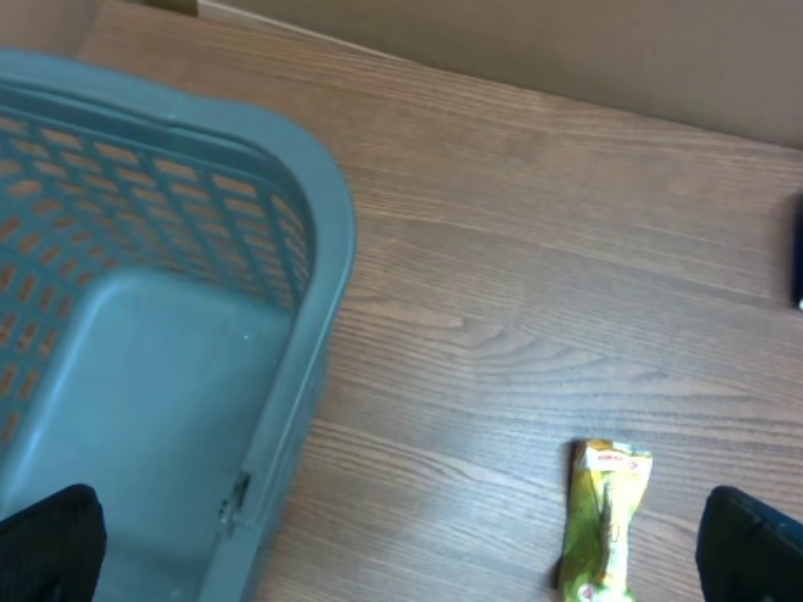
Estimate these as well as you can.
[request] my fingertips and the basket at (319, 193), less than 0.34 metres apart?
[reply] yes
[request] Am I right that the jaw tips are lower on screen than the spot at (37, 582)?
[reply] no
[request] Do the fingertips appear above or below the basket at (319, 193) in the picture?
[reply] below
